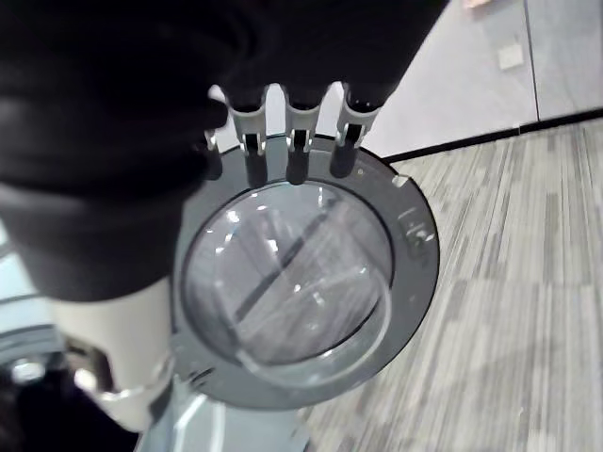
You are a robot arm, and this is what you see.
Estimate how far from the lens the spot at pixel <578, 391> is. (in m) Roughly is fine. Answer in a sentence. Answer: In camera coordinates, the spot at pixel <578, 391> has a depth of 0.48 metres.
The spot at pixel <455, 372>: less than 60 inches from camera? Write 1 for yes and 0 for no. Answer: 1
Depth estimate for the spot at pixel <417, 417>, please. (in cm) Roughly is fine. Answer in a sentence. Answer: The camera is separated from the spot at pixel <417, 417> by 55 centimetres.
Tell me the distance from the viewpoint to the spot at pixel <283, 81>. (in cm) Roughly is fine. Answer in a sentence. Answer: Looking through the camera, the spot at pixel <283, 81> is about 7 centimetres away.
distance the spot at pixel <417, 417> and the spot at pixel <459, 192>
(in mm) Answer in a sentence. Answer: Going straight from the spot at pixel <417, 417> to the spot at pixel <459, 192> covers 778 millimetres.
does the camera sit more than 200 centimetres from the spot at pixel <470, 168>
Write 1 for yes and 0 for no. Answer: 0
